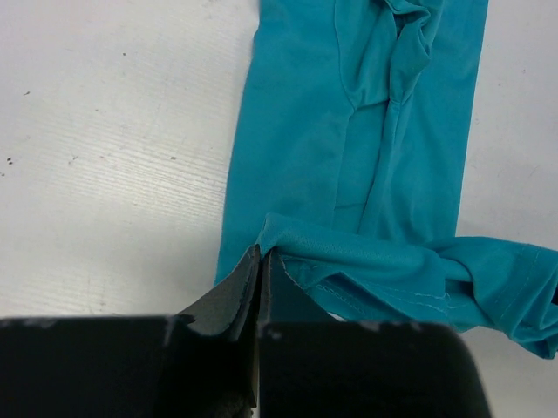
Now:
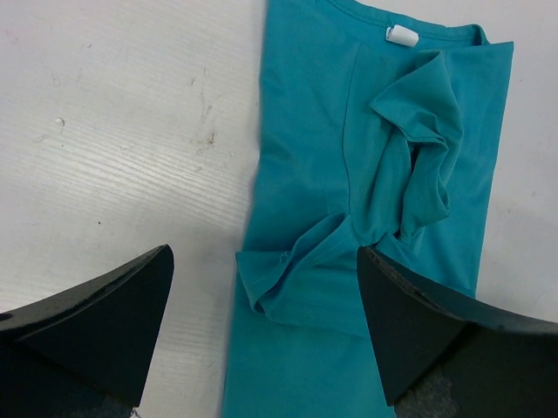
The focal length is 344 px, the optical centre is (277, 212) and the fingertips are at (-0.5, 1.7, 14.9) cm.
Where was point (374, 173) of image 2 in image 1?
[364, 46]
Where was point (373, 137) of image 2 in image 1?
[362, 12]
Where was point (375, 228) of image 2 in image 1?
[364, 88]
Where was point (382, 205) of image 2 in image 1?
[371, 70]
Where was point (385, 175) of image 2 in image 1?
[374, 46]
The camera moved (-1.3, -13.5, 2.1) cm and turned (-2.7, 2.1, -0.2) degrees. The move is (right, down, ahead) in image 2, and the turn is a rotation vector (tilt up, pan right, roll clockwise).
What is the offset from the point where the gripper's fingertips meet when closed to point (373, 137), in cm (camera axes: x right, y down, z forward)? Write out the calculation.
Same point in image 1: (362, 12)
Lens distortion: small
With the camera's turn undone = (362, 12) rotated by (2.7, -2.1, 0.2) degrees = (352, -8)
Shift in y = -8 - 137 = -145 px
Pixels from centre = -8 - 212 = -220 px
Depth = (focal length * move down - pixels from centre * move ahead) / shift = (344 * (-13.5) - (-220) * 2.1) / (-145) = (-4644 - (-462)) / (-145) = -4182 / (-145) = 28.8 cm
Right of the camera = (x - centre x) * depth / focal length = (373 - 277) * 28.8 / 344 = 8.0 cm
Down from the camera = (y - centre y) * depth / focal length = (137 - 212) * 28.8 / 344 = -6.3 cm
Offset = (right, down, depth) - fingertips = (8.0, -6.3, 28.8) - (-0.5, 1.7, 14.9) = (8.5, -8.0, 13.9) cm
Between the fingers? no
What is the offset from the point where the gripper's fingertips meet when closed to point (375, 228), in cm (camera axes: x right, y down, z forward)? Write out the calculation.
Same point in image 1: (364, 88)
Lens distortion: small
With the camera's turn undone = (364, 88) rotated by (2.7, -2.1, 0.2) degrees = (353, 71)
Shift in y = 71 - 228 = -157 px
Pixels from centre = 71 - 212 = -141 px
Depth = (focal length * move down - pixels from centre * move ahead) / shift = (344 * (-13.5) - (-141) * 2.1) / (-157) = (-4644 - (-296.1)) / (-157) = -4347.9 / (-157) = 27.7 cm
Right of the camera = (x - centre x) * depth / focal length = (375 - 277) * 27.7 / 344 = 7.9 cm
Down from the camera = (y - centre y) * depth / focal length = (228 - 212) * 27.7 / 344 = 1.3 cm
Offset = (right, down, depth) - fingertips = (7.9, 1.3, 27.7) - (-0.5, 1.7, 14.9) = (8.4, -0.4, 12.8) cm
Between the fingers? no
